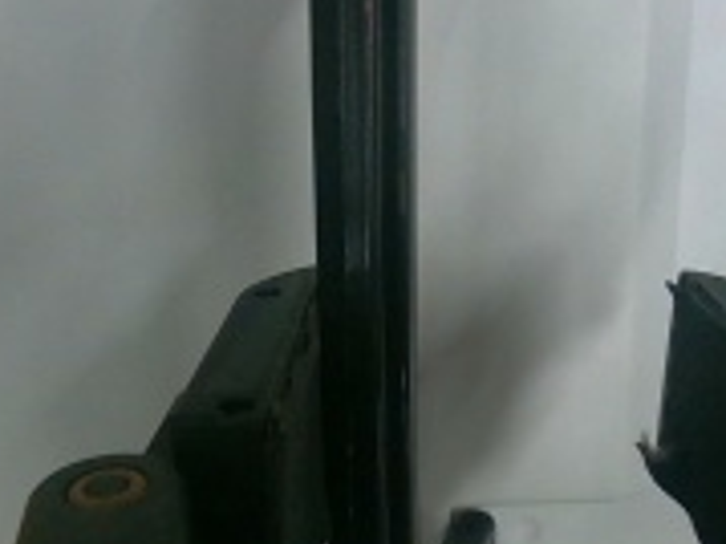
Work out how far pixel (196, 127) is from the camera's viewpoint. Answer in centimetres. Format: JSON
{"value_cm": 15.2}

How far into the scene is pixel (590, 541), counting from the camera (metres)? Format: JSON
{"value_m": 0.160}

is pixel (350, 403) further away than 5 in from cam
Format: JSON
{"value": false}

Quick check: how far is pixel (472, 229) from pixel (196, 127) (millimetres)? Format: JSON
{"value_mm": 49}

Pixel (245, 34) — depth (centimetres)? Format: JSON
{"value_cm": 14.7}

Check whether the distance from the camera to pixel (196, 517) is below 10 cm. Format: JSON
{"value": true}

